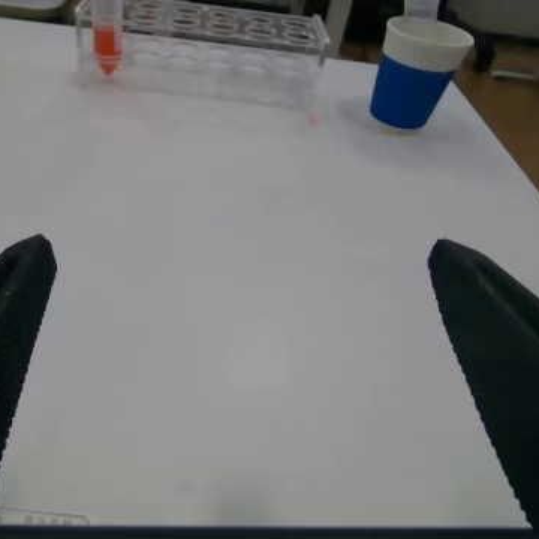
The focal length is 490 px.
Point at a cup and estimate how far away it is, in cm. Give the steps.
Location: (427, 45)
Endpoints: (379, 66), (448, 80)
Size in the image = √((448 − 379)² + (80 − 66)²) = 70 px
Actual size ≈ 6.3 cm
Depth = focal length × actual size ÷ size in the image = 490 × 6.3 ÷ 70 = 44.1 cm
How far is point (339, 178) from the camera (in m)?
0.42
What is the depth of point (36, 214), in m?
0.35
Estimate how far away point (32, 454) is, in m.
0.23
